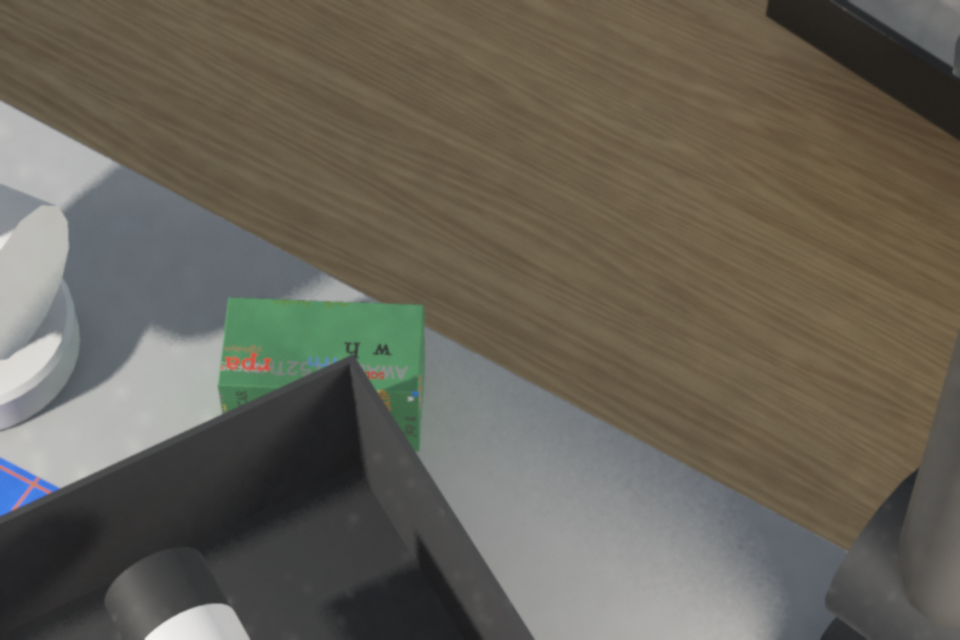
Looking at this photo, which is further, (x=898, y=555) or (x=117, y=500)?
(x=117, y=500)

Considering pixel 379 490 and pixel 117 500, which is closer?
pixel 117 500

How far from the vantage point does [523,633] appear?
4.032ft

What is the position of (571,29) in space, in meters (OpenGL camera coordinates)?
(0.100, 0.318, -2.501)

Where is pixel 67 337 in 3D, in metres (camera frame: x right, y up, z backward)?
(-0.260, -0.011, -1.438)

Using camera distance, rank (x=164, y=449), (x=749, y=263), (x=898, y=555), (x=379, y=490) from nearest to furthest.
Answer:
(x=898, y=555), (x=164, y=449), (x=379, y=490), (x=749, y=263)

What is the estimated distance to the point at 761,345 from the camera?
2.270 m

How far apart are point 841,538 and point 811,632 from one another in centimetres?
79.8

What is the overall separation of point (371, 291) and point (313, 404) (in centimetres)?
96.6

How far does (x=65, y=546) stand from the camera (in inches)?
51.84

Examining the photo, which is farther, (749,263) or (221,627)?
(749,263)

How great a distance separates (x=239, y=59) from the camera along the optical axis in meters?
2.473

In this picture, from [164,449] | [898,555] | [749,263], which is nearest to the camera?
[898,555]

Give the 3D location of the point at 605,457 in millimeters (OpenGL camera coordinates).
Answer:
(79, -86, -1431)

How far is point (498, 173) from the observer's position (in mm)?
2389

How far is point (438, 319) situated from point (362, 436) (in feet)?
2.997

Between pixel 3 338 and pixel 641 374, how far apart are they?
987mm

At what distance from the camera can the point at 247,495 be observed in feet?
4.528

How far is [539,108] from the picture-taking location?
2438 millimetres

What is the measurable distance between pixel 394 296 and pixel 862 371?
47.1 cm

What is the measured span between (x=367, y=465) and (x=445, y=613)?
0.103 meters

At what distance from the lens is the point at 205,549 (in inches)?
54.64

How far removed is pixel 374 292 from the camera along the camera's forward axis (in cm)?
230.2
